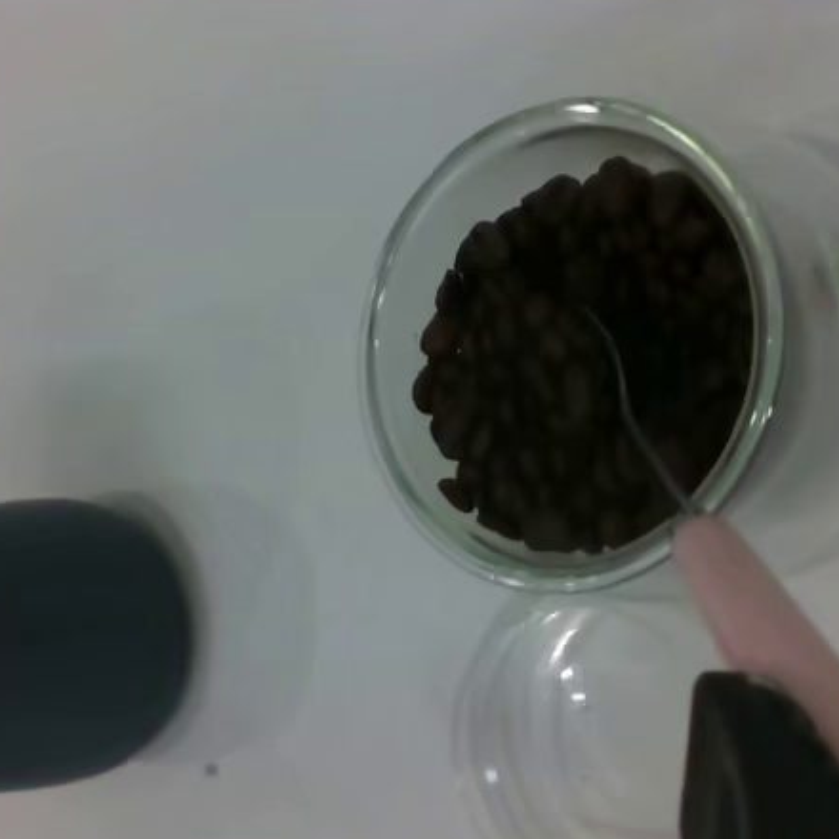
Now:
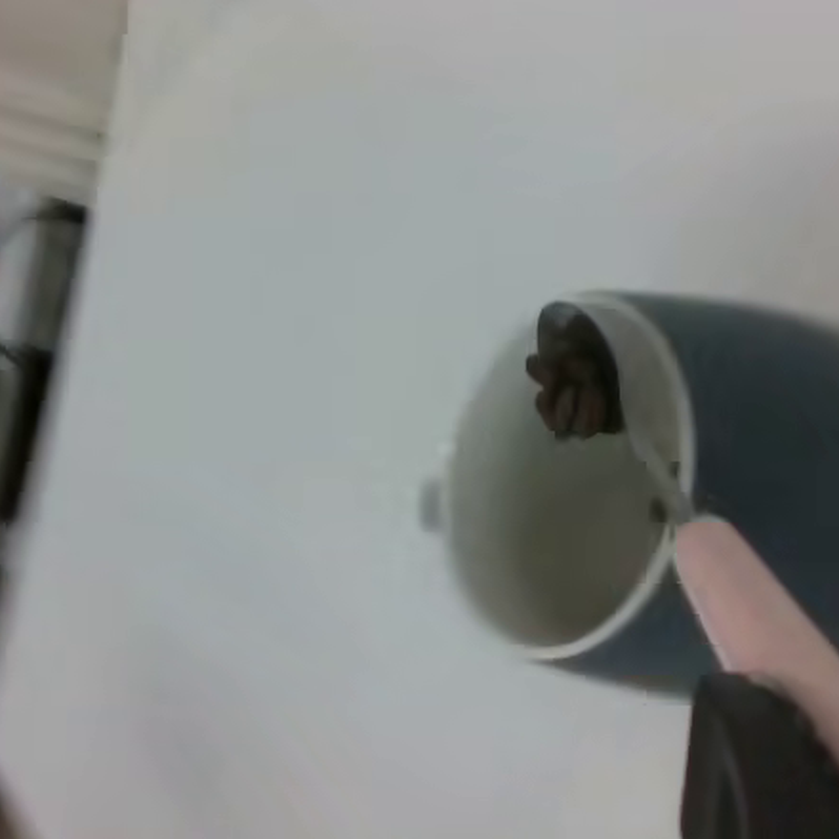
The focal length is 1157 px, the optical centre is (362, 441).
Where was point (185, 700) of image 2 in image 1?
out of view
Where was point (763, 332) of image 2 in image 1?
[13, 526]
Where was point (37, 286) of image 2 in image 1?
out of view
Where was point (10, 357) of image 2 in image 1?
out of view
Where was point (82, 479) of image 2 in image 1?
out of view
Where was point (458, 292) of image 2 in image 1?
out of view
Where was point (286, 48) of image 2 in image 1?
out of view
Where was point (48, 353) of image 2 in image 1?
out of view
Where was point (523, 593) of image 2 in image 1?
out of view
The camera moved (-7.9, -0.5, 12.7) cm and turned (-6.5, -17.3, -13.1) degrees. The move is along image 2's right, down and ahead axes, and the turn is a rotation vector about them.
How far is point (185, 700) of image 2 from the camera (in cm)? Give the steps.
In image 1: out of view, so can't triangulate
Depth by eye ≈ 56.9 cm
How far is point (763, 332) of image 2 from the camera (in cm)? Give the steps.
In image 1: (13, 526)
Lens distortion: small
Without the rotation = (13, 526) rotated by (6.5, 17.3, 13.1) degrees = (375, 355)
Disparity in x = 375 − 763 = -388 px
Pixels from centre = 375 − 362 = 13 px
Depth = (focal length × move right − pixels from centre × move ahead) / disparity = (1157 × (-7.9) − 13 × 12.7) / (-388) = (-9140.3 − 165.1) / (-388) = -9305.4 / (-388) = 24.0 cm
